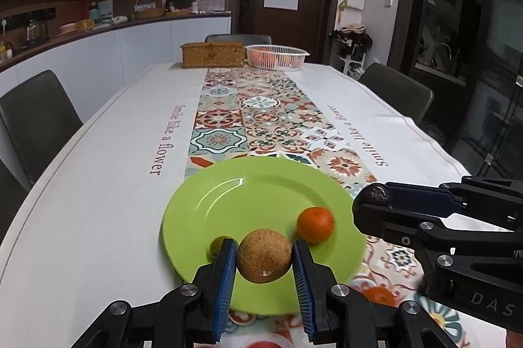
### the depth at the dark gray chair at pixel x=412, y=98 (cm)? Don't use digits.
Sixty-one centimetres.

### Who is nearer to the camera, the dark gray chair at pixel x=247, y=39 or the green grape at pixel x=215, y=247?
The green grape.

